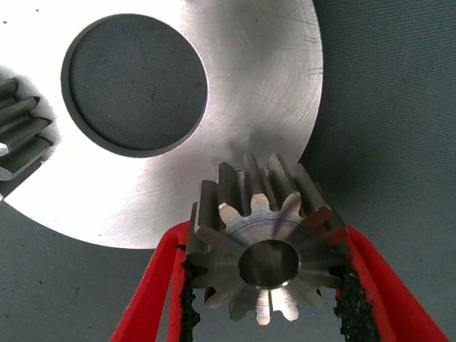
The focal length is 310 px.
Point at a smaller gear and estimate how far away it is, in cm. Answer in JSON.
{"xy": [267, 259], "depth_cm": 8.0}
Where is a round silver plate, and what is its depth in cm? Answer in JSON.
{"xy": [250, 81], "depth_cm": 11.3}
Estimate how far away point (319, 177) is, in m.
0.140
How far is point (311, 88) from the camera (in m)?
0.116
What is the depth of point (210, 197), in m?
0.085
